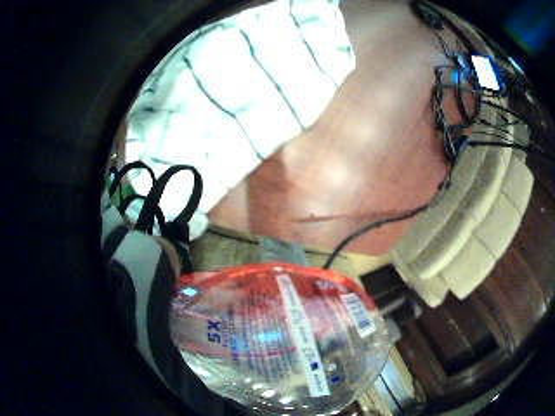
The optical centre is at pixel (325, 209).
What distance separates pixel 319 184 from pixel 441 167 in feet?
0.98

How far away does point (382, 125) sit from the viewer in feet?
0.58

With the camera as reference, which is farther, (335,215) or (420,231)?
(420,231)

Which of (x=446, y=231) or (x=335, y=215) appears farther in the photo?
(x=446, y=231)

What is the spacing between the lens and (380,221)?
0.28 m

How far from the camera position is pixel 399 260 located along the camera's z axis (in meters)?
1.05

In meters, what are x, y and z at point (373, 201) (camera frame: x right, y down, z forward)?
(0.089, -0.014, 0.252)

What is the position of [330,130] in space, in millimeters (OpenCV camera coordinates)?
(6, -104, 169)

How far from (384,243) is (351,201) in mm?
174

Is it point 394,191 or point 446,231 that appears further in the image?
point 446,231

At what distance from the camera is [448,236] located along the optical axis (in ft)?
2.45

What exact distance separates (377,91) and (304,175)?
0.548 ft

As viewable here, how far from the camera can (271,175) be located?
0.18m

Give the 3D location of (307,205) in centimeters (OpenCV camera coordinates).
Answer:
(-2.7, -0.7, 21.9)

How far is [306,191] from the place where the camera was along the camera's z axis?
20.7 centimetres

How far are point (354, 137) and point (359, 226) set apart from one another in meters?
0.16

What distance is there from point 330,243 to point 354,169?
0.15m

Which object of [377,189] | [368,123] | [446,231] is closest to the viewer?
[368,123]

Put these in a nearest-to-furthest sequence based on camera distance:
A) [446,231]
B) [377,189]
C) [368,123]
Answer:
1. [368,123]
2. [377,189]
3. [446,231]

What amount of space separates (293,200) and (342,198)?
0.251ft

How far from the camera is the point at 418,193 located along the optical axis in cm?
27.6

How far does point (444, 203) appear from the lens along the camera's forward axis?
808 millimetres

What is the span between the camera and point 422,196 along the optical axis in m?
0.29
